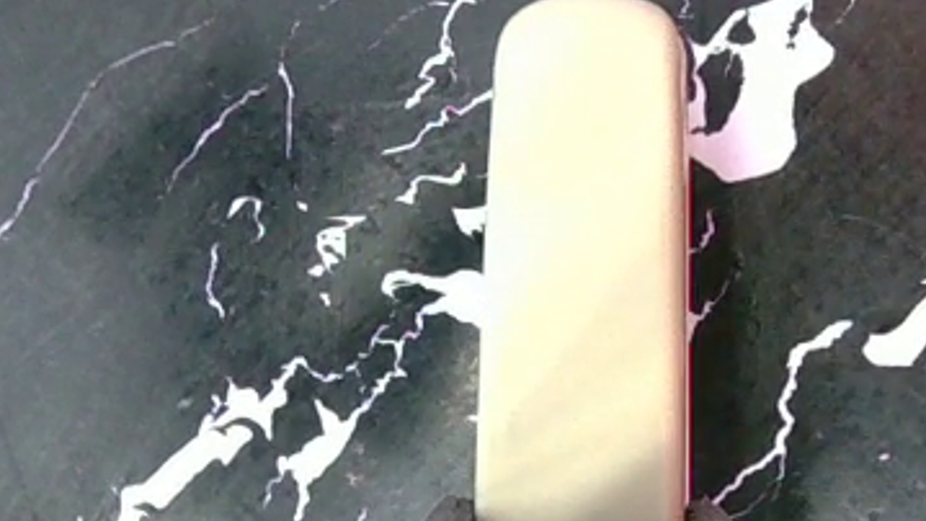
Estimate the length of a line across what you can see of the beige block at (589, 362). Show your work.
True size ≈ 2.7 cm
Edges: (479, 360), (686, 364)
Apparent size = √((686 - 479)² + (364 - 360)²) = 207 px
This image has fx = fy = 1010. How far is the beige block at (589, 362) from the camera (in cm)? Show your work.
Depth = focal length × true size / apparent size = 1010 × 2.7 / 207 = 13.2 cm
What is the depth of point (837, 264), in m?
0.177
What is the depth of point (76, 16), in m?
0.190
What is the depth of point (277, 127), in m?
0.187
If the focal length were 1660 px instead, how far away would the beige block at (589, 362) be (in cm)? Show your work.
Depth = focal length × true size / apparent size = 1660 × 2.7 / 207 = 21.7 cm
